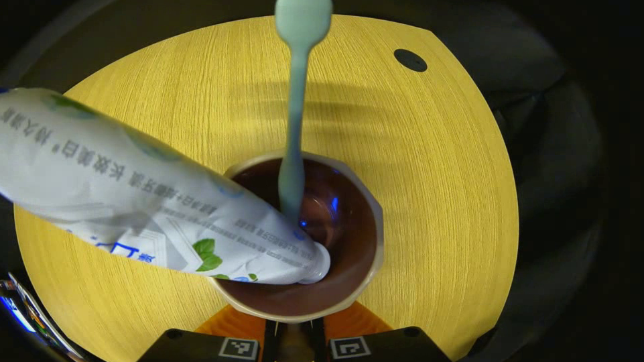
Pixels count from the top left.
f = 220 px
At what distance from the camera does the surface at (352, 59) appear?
21.3 centimeters
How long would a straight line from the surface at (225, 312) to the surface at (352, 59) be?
28.5 centimeters
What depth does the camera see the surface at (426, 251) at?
19.3 centimeters
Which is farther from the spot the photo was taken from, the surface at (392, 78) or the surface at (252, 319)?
the surface at (392, 78)
